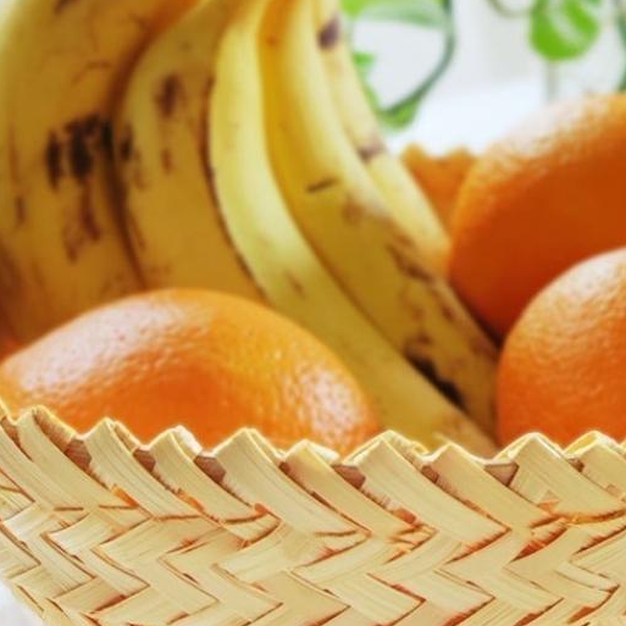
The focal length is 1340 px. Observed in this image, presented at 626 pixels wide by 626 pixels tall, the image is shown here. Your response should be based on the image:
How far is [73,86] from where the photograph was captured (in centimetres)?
51

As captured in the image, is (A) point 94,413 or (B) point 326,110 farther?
(B) point 326,110

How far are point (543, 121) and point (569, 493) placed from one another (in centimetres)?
25

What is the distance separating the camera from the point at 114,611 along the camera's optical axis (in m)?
0.31

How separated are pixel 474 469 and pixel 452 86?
1302 millimetres

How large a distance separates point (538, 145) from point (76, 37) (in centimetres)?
18

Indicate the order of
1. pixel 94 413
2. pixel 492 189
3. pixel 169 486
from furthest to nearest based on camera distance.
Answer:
1. pixel 492 189
2. pixel 94 413
3. pixel 169 486

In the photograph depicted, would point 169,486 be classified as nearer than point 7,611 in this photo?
Yes

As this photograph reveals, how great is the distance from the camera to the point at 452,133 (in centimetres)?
106

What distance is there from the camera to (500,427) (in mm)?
433

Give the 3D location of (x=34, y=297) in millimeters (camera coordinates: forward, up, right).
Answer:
(518, 6, -106)

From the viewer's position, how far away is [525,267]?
0.49 meters

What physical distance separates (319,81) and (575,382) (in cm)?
23

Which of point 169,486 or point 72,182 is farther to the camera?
point 72,182

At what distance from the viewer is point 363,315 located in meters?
0.52

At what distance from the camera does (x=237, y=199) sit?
0.51 metres

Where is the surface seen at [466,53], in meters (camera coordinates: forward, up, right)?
(1.53, 0.30, 0.18)

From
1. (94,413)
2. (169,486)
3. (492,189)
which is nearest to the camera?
(169,486)

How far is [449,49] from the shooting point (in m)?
0.70

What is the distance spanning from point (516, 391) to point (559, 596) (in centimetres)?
13

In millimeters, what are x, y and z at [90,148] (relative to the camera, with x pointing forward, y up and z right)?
(520, 64, -86)

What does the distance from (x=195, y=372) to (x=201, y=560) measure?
76 millimetres

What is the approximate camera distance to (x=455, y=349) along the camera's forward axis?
1.64 feet
